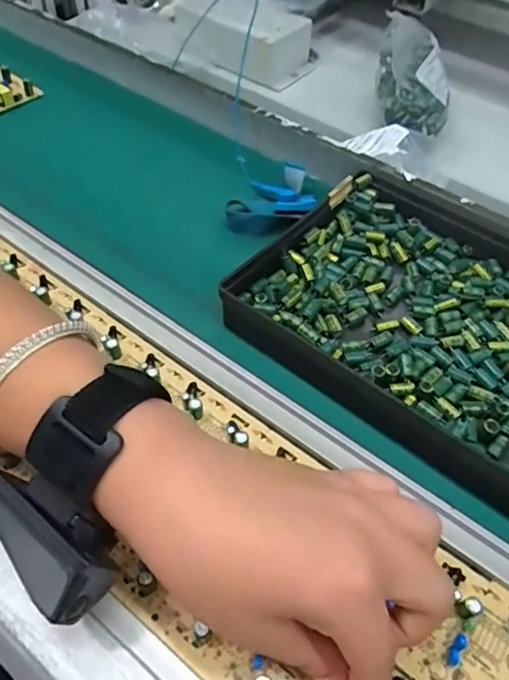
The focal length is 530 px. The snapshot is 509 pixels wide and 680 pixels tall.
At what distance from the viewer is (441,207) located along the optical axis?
1.245 feet

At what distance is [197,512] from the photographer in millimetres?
194

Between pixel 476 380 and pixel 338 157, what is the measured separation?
20.8cm

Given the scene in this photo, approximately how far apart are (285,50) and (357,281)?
0.534 m

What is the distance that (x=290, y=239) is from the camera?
0.356m

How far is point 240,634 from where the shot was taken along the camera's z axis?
20.1 cm

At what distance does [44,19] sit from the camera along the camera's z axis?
561 millimetres

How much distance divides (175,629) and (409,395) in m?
0.173

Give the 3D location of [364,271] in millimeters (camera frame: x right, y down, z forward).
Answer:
(76, -48, 368)

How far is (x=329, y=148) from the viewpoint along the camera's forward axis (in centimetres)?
41.6

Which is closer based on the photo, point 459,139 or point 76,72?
point 76,72

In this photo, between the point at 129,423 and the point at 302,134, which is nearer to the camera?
the point at 129,423

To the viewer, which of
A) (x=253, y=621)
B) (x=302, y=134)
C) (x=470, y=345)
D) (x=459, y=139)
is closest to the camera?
(x=253, y=621)

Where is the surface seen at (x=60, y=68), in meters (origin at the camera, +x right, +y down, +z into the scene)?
(-0.207, -0.290, 0.563)

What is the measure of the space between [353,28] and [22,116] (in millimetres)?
665

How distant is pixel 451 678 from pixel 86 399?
0.206 metres

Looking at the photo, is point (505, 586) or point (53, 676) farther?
point (505, 586)

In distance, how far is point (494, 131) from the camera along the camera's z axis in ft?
2.253

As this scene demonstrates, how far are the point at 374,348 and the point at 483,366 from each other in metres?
0.066

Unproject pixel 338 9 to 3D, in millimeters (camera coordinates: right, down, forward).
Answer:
(142, -559, 895)

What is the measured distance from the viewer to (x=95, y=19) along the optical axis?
721mm

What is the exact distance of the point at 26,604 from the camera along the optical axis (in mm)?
241

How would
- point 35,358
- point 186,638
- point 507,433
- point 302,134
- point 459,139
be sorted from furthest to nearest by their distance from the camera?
point 459,139, point 302,134, point 507,433, point 186,638, point 35,358
